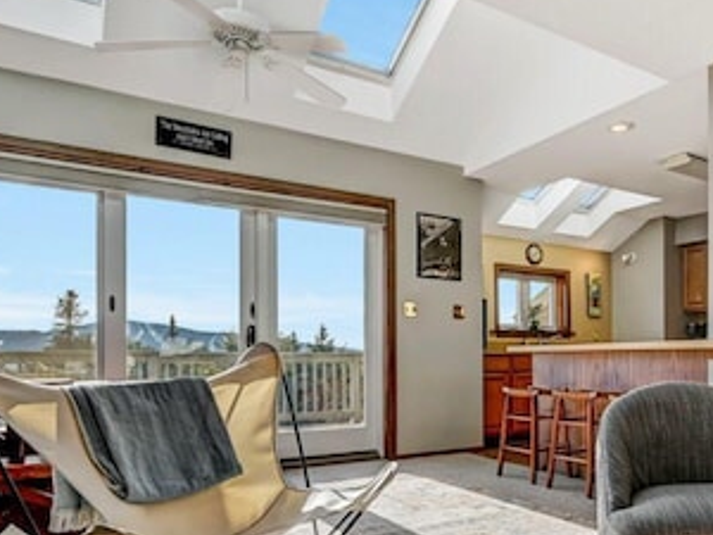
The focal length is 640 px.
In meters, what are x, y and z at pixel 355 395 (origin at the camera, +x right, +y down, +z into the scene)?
(0.02, 1.09, 5.41)

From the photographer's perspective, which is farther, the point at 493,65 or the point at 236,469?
the point at 493,65

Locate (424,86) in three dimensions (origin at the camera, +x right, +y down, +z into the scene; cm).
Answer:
(55, -130, 495)

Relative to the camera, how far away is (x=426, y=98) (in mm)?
5030

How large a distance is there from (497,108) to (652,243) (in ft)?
10.8

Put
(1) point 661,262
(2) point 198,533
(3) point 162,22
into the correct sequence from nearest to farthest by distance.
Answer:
(2) point 198,533 < (3) point 162,22 < (1) point 661,262

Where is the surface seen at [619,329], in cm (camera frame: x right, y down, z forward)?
(331, 76, 758)

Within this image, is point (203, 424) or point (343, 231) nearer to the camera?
point (203, 424)

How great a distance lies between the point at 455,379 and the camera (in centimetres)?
557

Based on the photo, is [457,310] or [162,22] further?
[457,310]

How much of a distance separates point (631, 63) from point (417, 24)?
1.67m

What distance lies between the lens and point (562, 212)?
6936 millimetres

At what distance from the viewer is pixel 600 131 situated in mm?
4638

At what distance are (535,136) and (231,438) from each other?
3.51 m

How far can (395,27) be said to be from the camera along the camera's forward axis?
16.1 ft

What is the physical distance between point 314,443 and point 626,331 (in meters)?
4.37

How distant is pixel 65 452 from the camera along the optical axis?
1833 mm

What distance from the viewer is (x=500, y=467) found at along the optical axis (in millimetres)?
4294

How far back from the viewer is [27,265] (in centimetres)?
448

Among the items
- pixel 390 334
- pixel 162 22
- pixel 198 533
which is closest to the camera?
pixel 198 533

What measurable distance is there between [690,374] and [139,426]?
2987 mm

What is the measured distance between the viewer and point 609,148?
4967mm

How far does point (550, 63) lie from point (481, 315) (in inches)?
86.8
